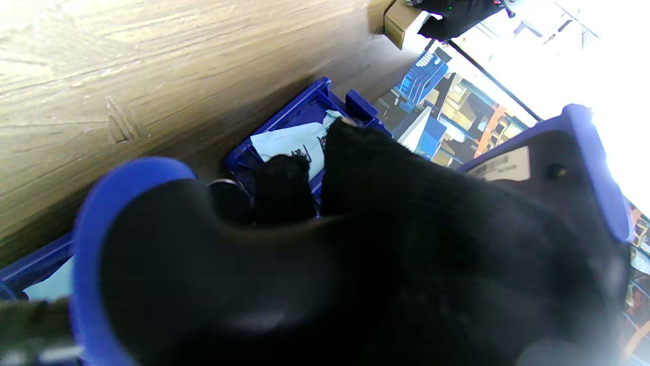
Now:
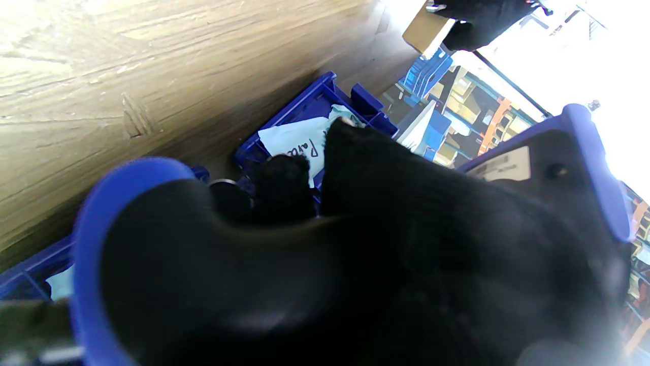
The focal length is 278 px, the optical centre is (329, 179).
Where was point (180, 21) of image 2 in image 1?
[167, 24]
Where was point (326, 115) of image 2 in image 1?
[320, 120]
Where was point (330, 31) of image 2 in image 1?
[324, 37]
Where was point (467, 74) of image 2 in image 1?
[462, 81]
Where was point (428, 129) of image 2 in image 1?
[423, 135]
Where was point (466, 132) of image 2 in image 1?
[461, 138]
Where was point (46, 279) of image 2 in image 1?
[25, 289]
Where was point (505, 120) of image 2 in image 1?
[499, 126]
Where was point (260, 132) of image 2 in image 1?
[252, 137]
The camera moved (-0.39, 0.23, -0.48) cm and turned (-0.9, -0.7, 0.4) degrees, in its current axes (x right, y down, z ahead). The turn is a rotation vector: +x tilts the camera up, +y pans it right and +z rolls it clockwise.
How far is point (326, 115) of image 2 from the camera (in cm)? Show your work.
Same point in image 1: (320, 120)
Lens distortion: small
Corrected for the turn = (320, 120) rotated by (0.9, 0.7, -0.4) degrees = (323, 115)
Shift in x = 323 − 326 = -3 px, too small to triangulate
Depth by eye ≈ 40.3 cm
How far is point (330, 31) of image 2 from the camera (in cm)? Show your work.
Same point in image 1: (324, 37)
Lens distortion: small
Corrected for the turn = (324, 37) rotated by (0.9, 0.7, -0.4) degrees = (326, 32)
Shift in x = 326 − 330 = -4 px, too small to triangulate
Depth by eye ≈ 35.4 cm
